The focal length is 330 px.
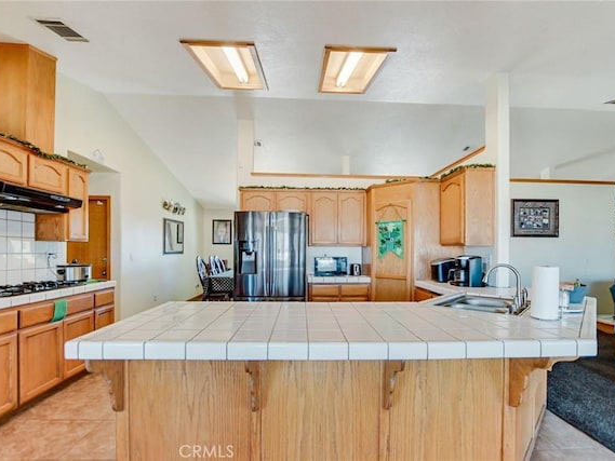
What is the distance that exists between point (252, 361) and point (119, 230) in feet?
13.9

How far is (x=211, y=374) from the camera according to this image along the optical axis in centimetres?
148

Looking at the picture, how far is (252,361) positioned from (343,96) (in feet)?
11.2

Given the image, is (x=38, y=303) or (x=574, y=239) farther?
(x=574, y=239)

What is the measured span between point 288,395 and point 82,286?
2568 mm

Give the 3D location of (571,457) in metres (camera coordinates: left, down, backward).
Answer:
(-1.60, 1.38, -1.97)

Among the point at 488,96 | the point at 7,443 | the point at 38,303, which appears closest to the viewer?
the point at 7,443

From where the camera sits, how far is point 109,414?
251 cm

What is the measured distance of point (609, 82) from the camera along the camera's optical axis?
3.36 meters

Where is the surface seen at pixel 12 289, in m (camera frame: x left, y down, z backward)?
(2.28, 0.46, -2.60)

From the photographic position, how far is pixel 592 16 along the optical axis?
232 cm

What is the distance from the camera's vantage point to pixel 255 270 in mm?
3852

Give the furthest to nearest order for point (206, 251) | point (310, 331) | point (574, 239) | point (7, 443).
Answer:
point (206, 251), point (574, 239), point (7, 443), point (310, 331)

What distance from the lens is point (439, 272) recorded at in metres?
3.53

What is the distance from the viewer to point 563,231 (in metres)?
5.26

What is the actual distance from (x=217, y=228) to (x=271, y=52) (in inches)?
264

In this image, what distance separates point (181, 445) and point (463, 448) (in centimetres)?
128

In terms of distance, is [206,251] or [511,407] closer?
[511,407]

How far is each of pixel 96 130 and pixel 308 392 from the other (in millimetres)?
4359

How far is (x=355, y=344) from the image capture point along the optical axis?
4.05ft

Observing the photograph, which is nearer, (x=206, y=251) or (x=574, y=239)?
(x=574, y=239)

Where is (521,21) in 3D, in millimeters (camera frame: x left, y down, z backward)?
(-1562, -1530, -2373)

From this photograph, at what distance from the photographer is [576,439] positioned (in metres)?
2.15
